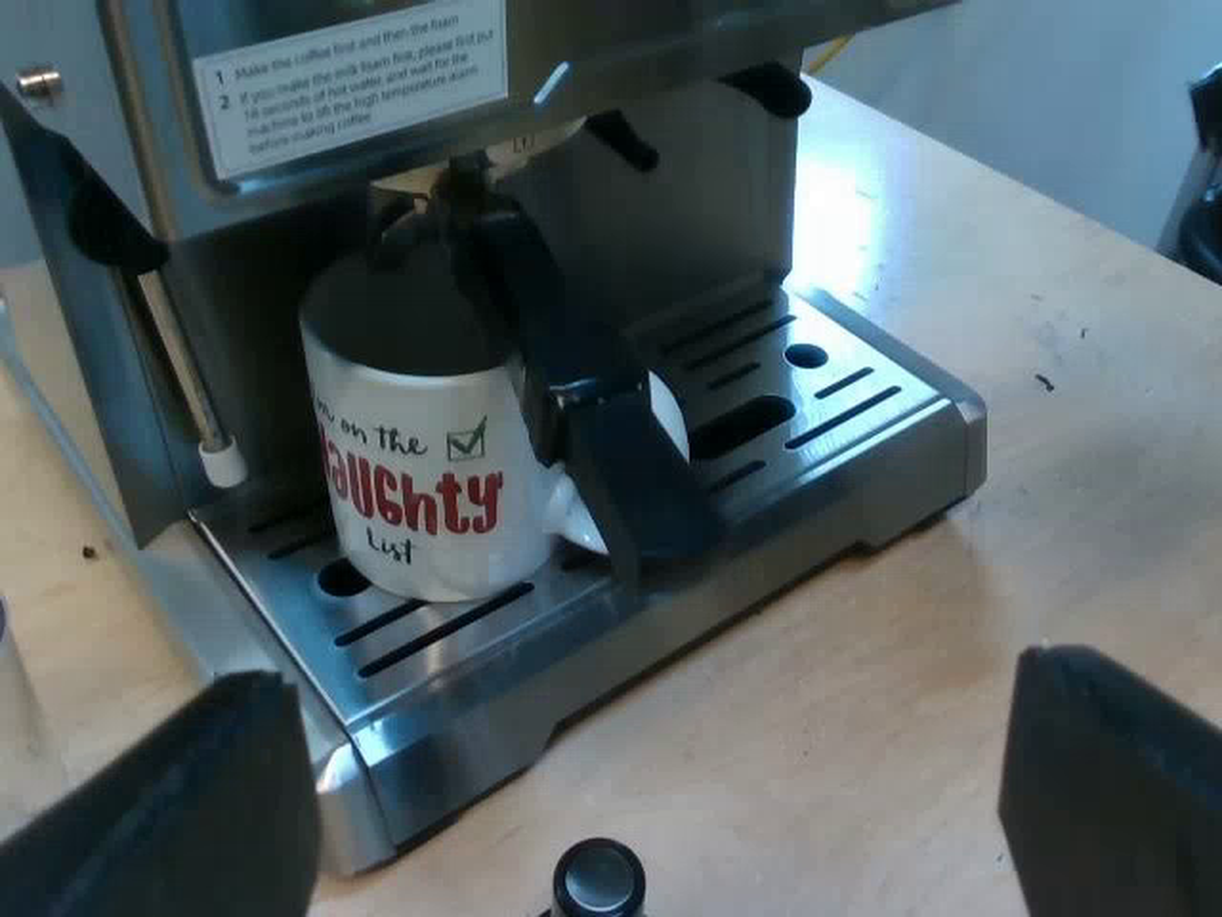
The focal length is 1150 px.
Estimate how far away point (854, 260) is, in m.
0.664
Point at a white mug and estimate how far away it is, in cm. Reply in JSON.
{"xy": [411, 478], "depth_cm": 34.6}
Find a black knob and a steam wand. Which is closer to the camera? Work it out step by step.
Black knob: at (598, 879), depth ≈ 30.4 cm
Steam wand: at (191, 383), depth ≈ 36.4 cm
Compare the depths: 30.4 < 36.4
Answer: black knob
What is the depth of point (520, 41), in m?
0.253
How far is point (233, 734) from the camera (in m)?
0.100
